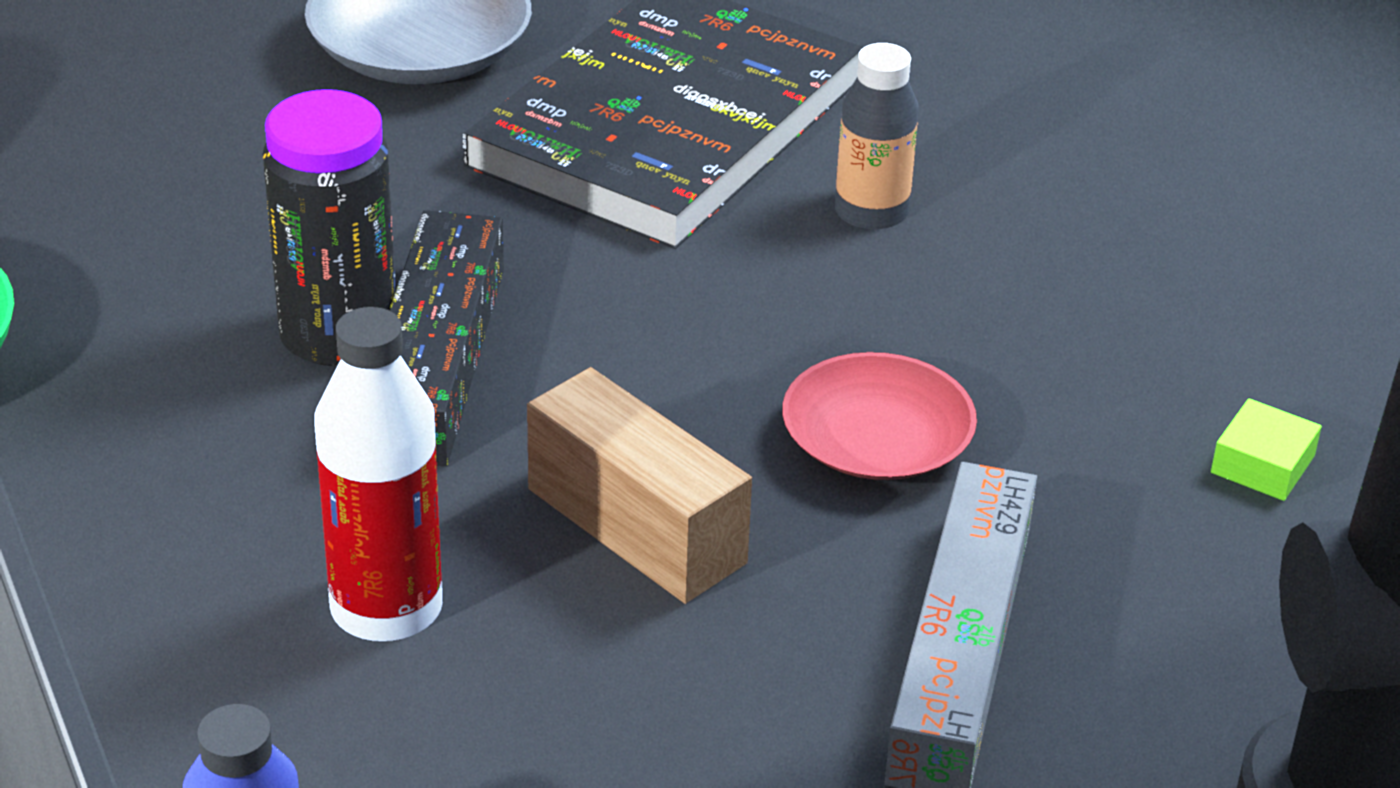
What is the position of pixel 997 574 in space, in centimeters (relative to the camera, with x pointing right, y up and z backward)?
(14.6, -8.8, -129.9)

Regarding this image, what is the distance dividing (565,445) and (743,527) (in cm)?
10.0

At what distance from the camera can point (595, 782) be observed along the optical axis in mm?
1240

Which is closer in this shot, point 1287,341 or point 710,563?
point 710,563

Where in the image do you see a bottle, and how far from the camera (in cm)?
(877, 140), 155.0 cm

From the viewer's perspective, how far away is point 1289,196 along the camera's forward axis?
1.629m

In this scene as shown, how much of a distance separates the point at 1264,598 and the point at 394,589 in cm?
44.0

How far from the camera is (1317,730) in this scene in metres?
1.171

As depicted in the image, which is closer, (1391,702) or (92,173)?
(1391,702)

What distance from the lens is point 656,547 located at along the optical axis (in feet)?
4.364

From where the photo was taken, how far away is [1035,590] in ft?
4.428

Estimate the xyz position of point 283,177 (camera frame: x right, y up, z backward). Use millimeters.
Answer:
(-219, 114, -1395)

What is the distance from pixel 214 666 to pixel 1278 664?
1.715 ft

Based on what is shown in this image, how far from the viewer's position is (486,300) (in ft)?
4.893

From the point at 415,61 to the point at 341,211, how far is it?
33.2 centimetres

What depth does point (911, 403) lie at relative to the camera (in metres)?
1.455

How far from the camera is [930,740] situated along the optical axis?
1.217 metres

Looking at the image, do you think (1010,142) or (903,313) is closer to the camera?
(903,313)
